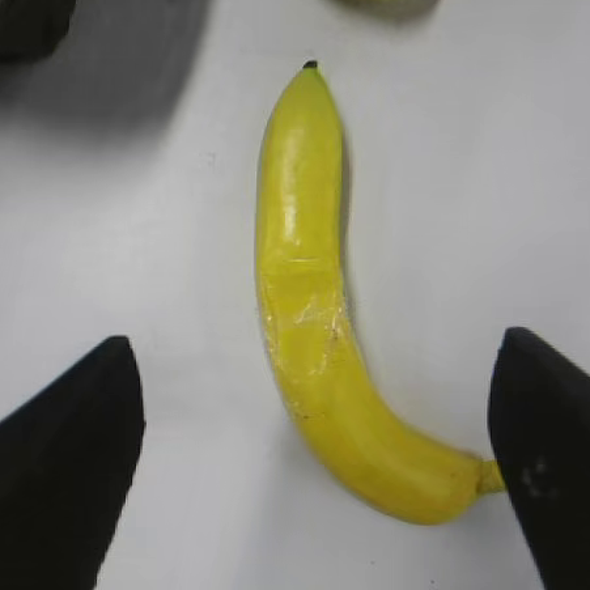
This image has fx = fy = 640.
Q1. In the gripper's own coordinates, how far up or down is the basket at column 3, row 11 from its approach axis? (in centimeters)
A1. up: 6.0cm

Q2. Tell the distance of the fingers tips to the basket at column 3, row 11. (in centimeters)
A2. roughly 14.0cm

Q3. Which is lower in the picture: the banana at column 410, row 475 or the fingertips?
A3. the banana at column 410, row 475

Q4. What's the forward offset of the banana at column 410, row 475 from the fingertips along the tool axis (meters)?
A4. roughly 0.069m

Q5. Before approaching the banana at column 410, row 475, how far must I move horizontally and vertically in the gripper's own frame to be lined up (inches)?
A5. right: 1.2in; down: 3.4in

